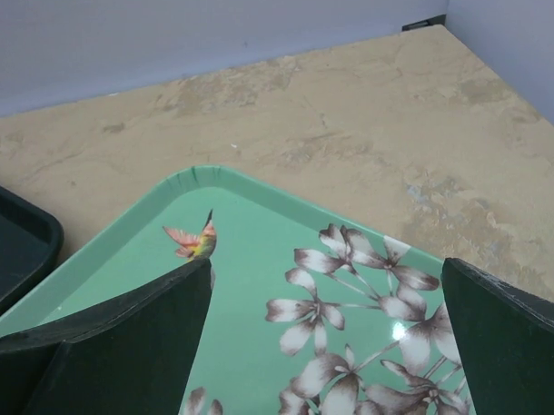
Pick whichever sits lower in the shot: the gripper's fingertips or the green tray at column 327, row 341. In the shot, the green tray at column 327, row 341 appears lower than the gripper's fingertips.
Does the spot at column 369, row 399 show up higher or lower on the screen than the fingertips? The spot at column 369, row 399 is lower in the picture.
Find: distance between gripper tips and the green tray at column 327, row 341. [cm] Around 10.6 centimeters to the green tray at column 327, row 341.
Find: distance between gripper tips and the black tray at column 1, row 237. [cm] Around 30.7 centimeters to the black tray at column 1, row 237.
